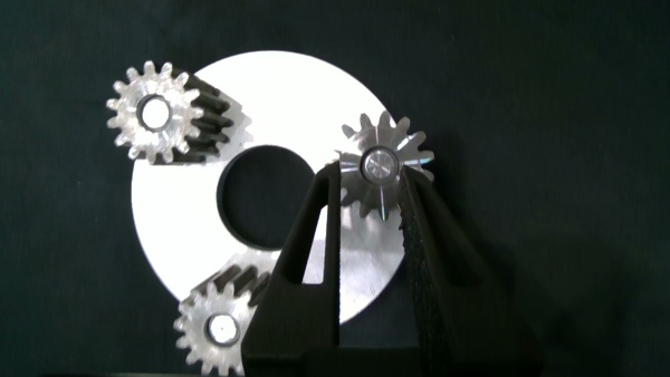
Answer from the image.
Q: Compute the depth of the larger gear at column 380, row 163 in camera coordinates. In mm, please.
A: 138
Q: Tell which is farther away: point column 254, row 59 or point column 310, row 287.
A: point column 254, row 59
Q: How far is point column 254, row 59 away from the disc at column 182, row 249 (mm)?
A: 96
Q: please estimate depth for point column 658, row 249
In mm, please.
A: 171
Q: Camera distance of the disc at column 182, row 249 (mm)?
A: 174
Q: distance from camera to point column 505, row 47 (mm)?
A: 170
